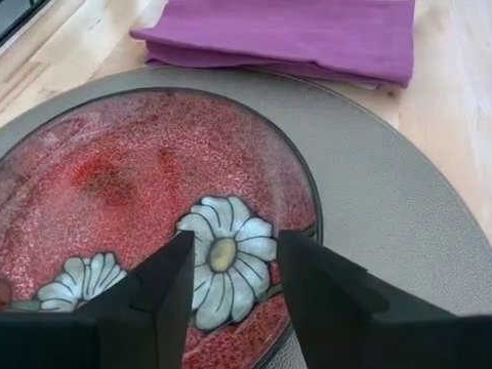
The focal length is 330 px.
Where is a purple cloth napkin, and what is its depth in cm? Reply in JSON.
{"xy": [341, 40], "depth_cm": 27.4}
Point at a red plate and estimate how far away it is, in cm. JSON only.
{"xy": [162, 160], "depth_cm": 22.7}
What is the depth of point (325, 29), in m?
0.29
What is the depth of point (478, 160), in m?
0.21
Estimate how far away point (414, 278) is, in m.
0.17
